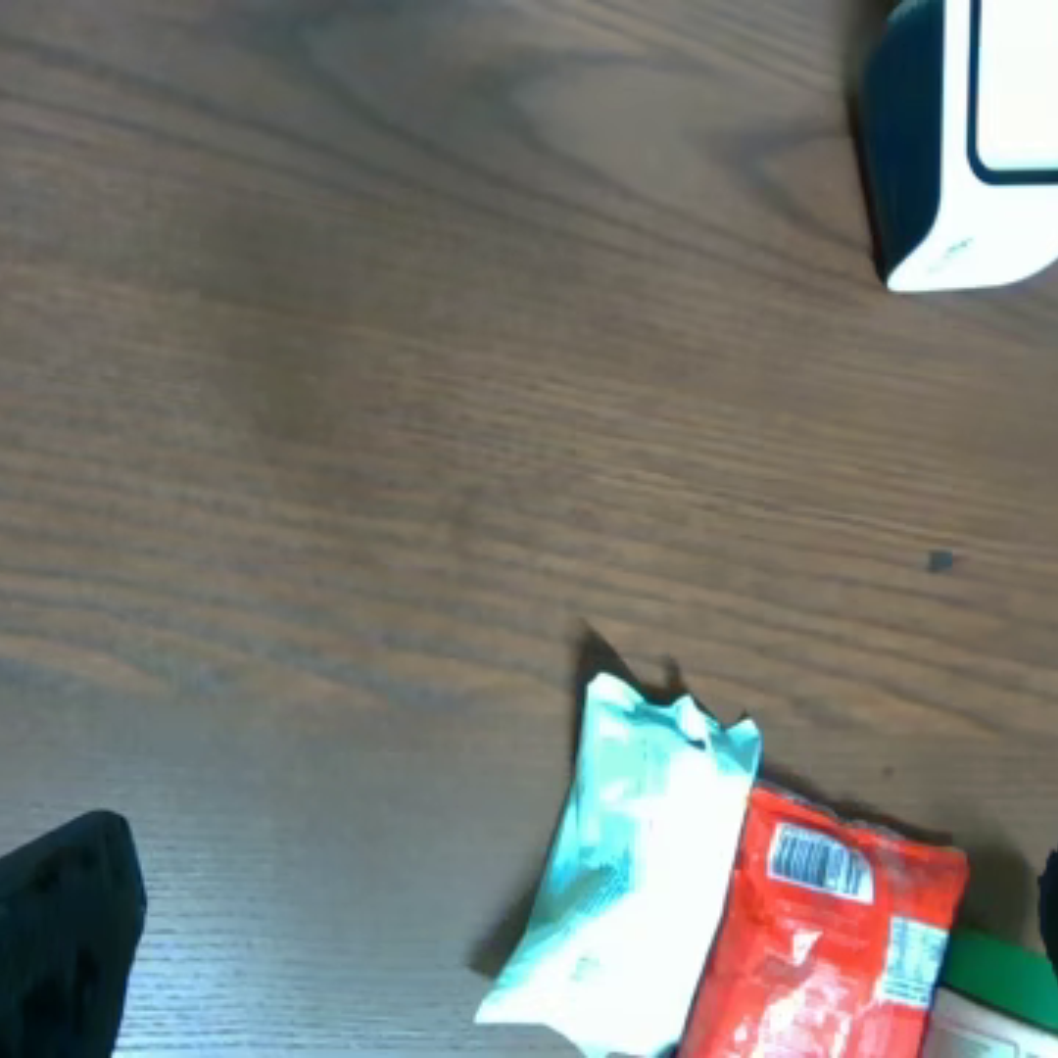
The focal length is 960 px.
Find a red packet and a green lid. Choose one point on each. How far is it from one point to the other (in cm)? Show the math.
Red packet: at (847, 891), depth: about 36.3 cm
Green lid: at (997, 971), depth: about 37.8 cm
Difference across the image: about 7.5 cm
Depth difference = 37.8 - 36.3 = 1.5 cm
Straight-line distance = sqrt(difference across the image^2 + depth difference^2) = sqrt(7.5^2 + 1.5^2) = 7.6 cm
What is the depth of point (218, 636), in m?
0.335
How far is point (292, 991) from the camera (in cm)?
32.7
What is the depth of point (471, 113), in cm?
39.1
